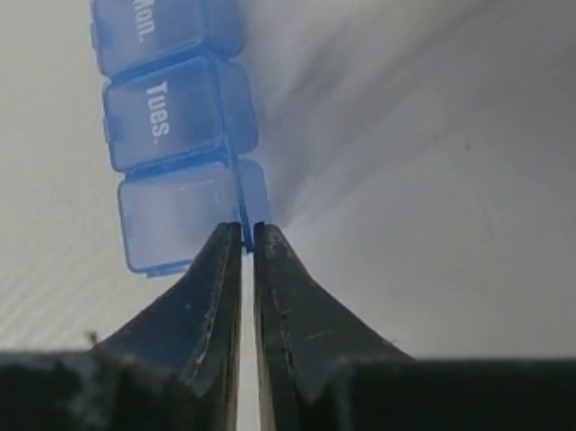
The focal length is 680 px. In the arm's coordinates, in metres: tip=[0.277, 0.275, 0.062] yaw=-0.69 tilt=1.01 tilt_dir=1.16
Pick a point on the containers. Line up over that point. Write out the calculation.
Containers: at (168, 116)
Going straight down, the gripper lands at: (315, 231)
Offset right in the picture: about -0.031 m
Offset up in the picture: about 0.031 m
Picture right, in the arm's axes = (cos(yaw), sin(yaw)) = (cos(-0.69), sin(-0.69)) = (0.771, -0.637)
Picture up, in the arm's axes = (-sin(yaw), cos(yaw)) = (0.637, 0.771)
Move = offset right * picture right + offset up * picture up = -0.031 * (0.771, -0.637) + 0.031 * (0.637, 0.771) = (-0.004, 0.044) m
New position = tip + move = (0.277, 0.275) + (-0.004, 0.044) = (0.273, 0.319) m
Distance to move = sqrt((-0.004)^2 + 0.044^2) = 0.044 m
Already lined up (within 0.02 m)? 0.044 >= 0.02, so no
